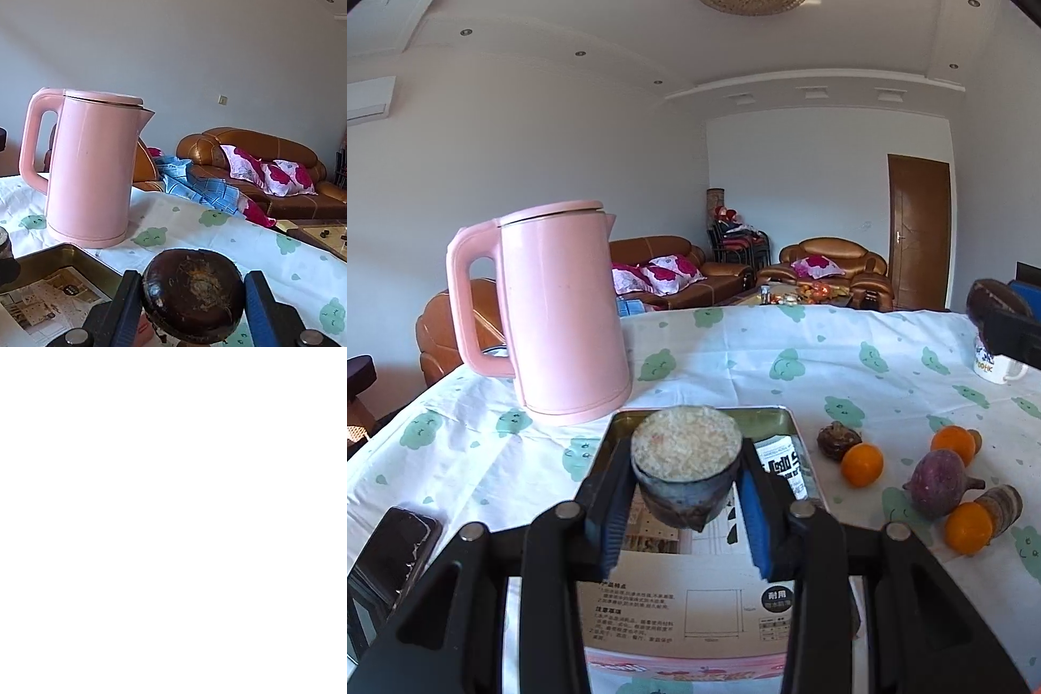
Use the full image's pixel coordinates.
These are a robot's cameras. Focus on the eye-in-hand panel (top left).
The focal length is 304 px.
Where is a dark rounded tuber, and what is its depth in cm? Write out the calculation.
Pixel: (194, 295)
Edge pixels: (141, 301), (244, 296)
Apparent span = sqrt((244 - 141)^2 + (301 - 296)^2) = 103 px
True span ≈ 3.9 cm
Distance from the camera = focal length * true span / apparent span = 304 * 3.9 / 103 = 11.5 cm
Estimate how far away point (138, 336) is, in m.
0.27
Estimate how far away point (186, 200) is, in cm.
56.3
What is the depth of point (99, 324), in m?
0.09
